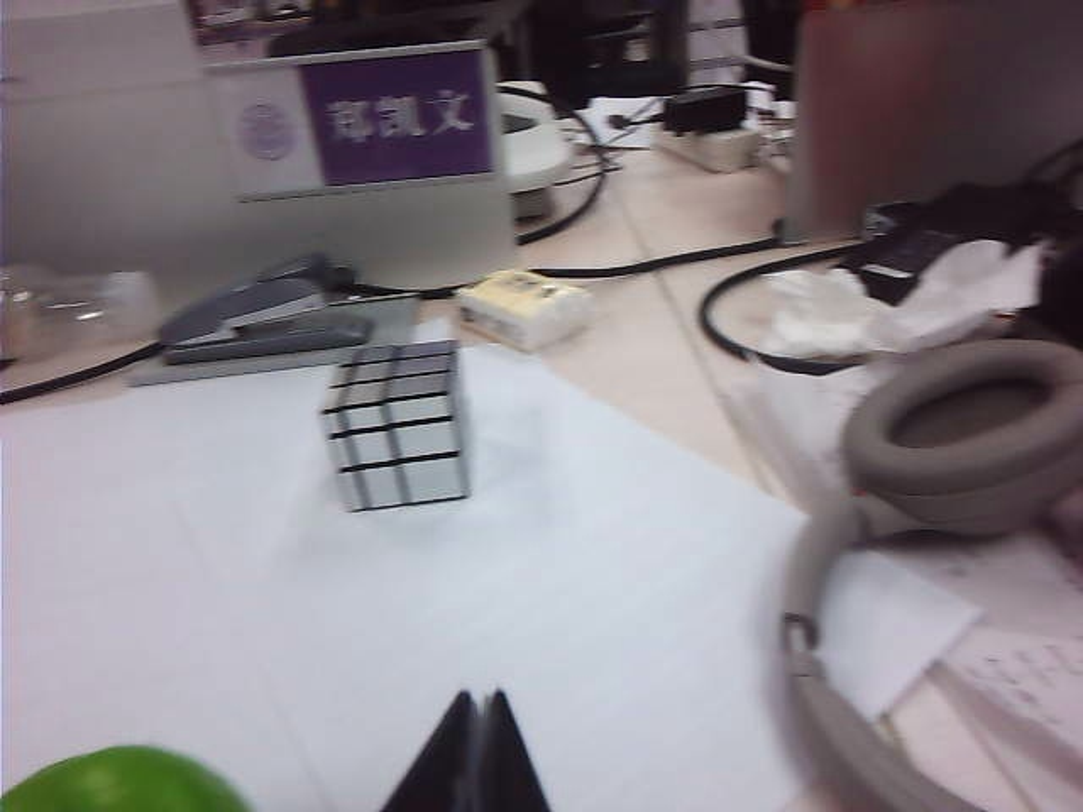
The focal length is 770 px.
breadth of the black-and-white cube at (398, 428) = 2.4 inches
real distance the stapler at (256, 315) to the black-and-white cube at (398, 428) = 8.6 inches
the stapler at (256, 315) depth = 20.0 inches
